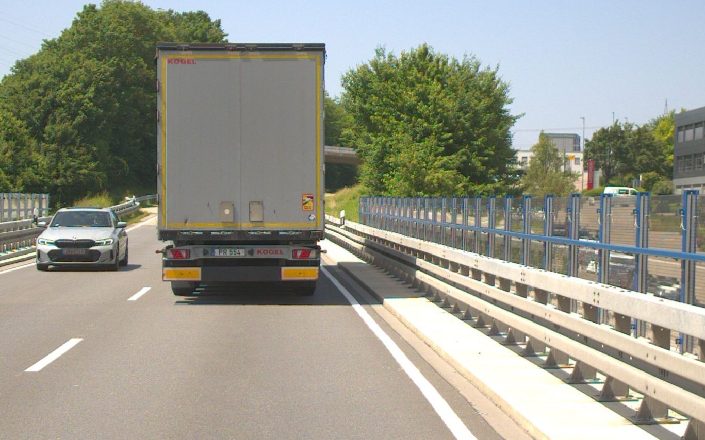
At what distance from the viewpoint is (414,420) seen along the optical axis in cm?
1298

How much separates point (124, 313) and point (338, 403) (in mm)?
10702

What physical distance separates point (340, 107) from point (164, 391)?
12106mm

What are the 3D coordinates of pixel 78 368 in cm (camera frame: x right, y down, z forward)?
(-258, 139, 1655)

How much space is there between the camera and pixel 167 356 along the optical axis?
17.8m

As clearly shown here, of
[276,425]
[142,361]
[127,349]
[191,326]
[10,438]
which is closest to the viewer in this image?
[10,438]

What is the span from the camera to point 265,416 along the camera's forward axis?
13002mm

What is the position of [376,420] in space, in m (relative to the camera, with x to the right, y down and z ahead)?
(0.18, 1.44, 12.83)

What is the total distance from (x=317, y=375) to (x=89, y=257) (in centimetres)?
2498

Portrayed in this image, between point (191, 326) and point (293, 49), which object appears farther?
point (293, 49)

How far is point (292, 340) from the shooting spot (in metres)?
19.8

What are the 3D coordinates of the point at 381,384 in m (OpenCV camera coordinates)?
(0.26, 1.42, 15.43)

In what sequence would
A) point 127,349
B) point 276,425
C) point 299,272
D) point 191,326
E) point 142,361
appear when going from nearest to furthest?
point 276,425, point 142,361, point 127,349, point 191,326, point 299,272

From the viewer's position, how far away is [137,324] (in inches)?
867

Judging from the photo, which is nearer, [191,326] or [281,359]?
[281,359]

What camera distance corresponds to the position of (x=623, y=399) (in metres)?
13.1

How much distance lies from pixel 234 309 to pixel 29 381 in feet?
34.6

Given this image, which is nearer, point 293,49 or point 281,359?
point 281,359

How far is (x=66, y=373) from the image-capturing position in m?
16.0

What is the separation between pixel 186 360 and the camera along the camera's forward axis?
57.2 feet

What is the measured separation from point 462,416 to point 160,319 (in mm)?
10550

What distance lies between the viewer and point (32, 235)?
5000 cm

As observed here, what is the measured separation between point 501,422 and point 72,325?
1003cm
